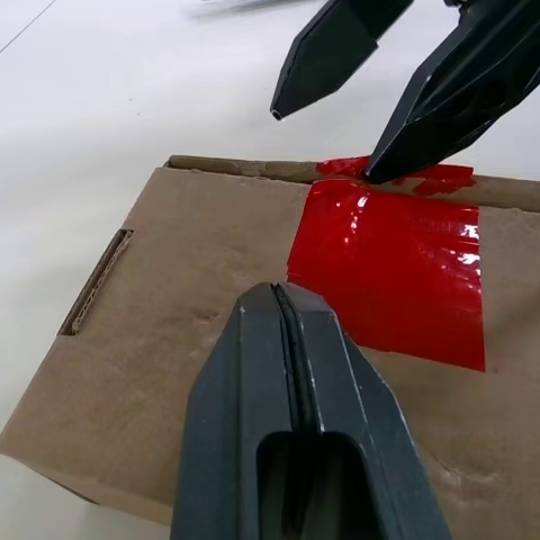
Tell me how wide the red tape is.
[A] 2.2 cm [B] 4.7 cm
B
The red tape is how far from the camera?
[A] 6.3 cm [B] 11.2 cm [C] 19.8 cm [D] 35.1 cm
B
